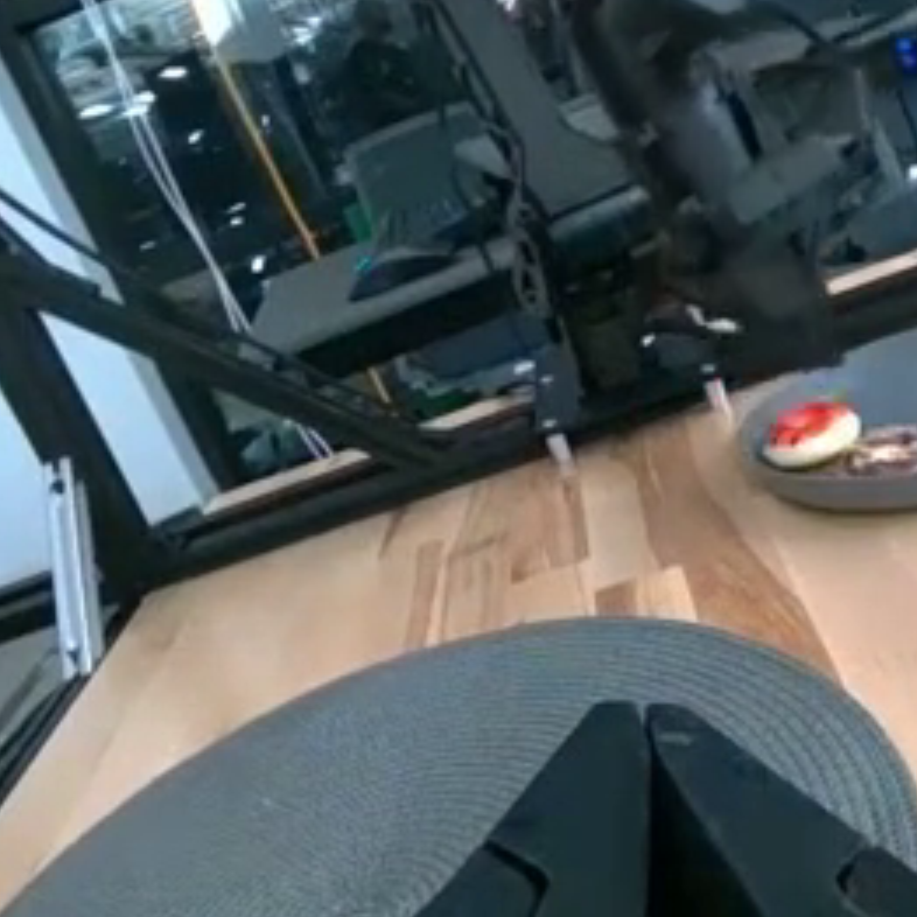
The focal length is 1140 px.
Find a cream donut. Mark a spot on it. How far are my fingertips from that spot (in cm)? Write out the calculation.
Where the fingertips would meet: pixel (653, 751), depth ≈ 10.9 cm
Cream donut: pixel (817, 428), depth ≈ 57.8 cm
Ahead = object depth - fingertip depth = 57.8 - 10.9 = 46.9 cm
Right of the fingertips ≈ 12.9 cm
Down from the fingertips ≈ -8.4 cm
Total distance = sqrt(ahead^2 + right^2 + down^2) = sqrt(46.9^2 + 12.9^2 + (-8.4)^2) = 49.4 cm
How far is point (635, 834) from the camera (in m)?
0.08
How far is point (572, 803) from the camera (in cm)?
8.1
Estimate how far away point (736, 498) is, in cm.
58.3
